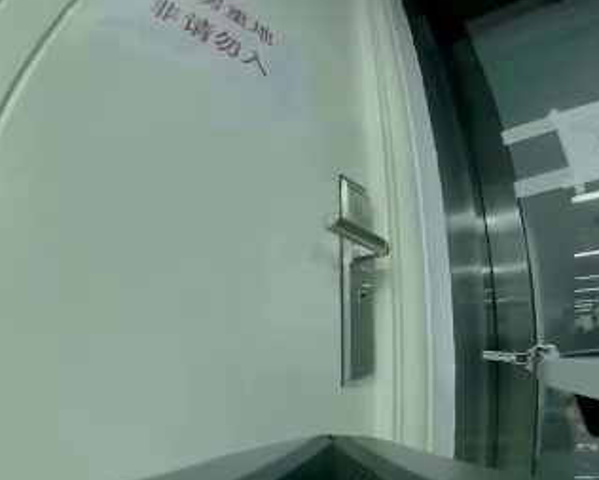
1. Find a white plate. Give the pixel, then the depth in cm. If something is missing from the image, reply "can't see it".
can't see it
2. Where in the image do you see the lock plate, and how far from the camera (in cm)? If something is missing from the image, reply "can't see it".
359,310, 41.6cm
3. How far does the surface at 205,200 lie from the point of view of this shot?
~31.1cm
